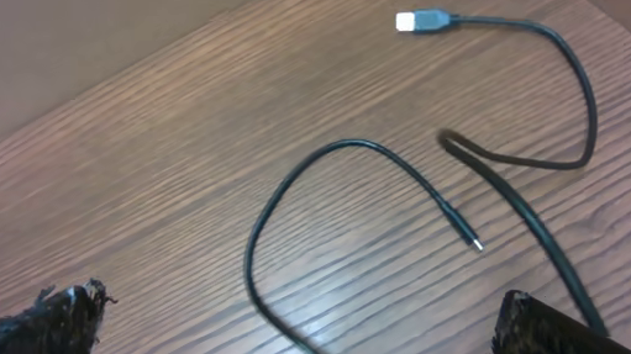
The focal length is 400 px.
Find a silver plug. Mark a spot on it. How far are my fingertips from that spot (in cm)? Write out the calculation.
Where the fingertips would meet: at (303, 308), depth ≈ 9.5 cm
Silver plug: at (422, 22), depth ≈ 32.2 cm
Ahead = object depth − fingertip depth = 32.2 − 9.5 = 22.7 cm
Right of the fingertips ≈ 9.6 cm
Down from the fingertips ≈ -14.7 cm
Distance = √(ahead² + right² + down²) = √(22.7² + 9.6² + (-14.7)²) = 28.7 cm
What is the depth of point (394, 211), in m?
0.271
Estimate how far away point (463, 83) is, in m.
0.298
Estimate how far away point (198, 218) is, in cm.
30.1
